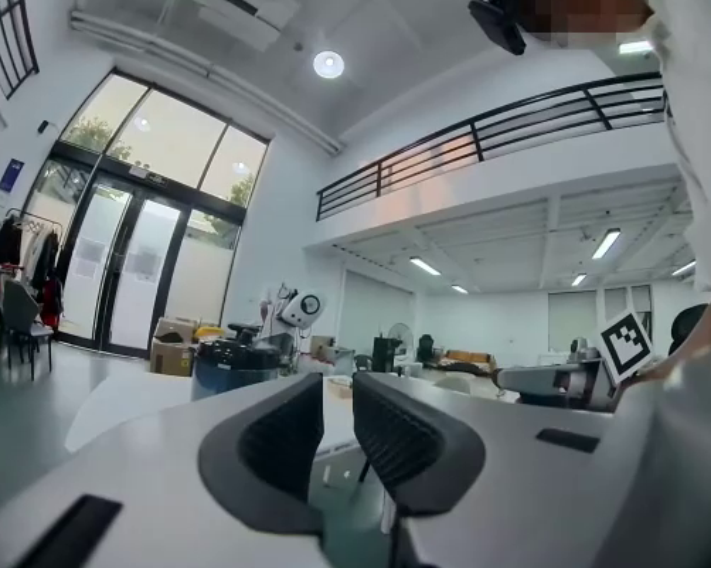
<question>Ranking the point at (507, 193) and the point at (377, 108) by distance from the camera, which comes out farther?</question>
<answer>The point at (377, 108).</answer>
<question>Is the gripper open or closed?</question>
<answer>Partly open</answer>
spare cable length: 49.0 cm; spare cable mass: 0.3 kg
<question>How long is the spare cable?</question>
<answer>49.0 cm</answer>
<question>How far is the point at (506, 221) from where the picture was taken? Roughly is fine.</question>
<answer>2.6 m.</answer>
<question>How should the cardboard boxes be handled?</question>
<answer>Support from underneath and avoid crushing the sides</answer>
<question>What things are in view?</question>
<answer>Gripper jaws, glass doors, cardboard boxes, clothes rack, chair, railing, fan, black-and-white marker, ceiling lights</answer>
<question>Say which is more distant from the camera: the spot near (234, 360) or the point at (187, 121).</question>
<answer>The point at (187, 121).</answer>
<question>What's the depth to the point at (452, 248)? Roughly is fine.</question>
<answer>3.8 m.</answer>
